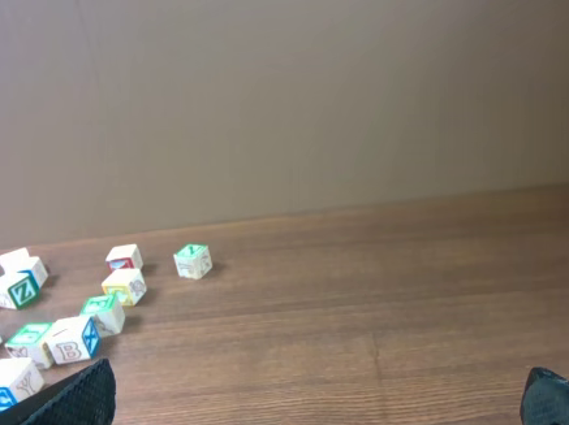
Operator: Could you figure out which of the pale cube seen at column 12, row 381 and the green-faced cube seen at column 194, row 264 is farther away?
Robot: the green-faced cube
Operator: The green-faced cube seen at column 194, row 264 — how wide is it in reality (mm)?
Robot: 40 mm
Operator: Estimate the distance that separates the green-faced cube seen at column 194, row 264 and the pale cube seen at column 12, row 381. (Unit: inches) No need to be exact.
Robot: 8 in
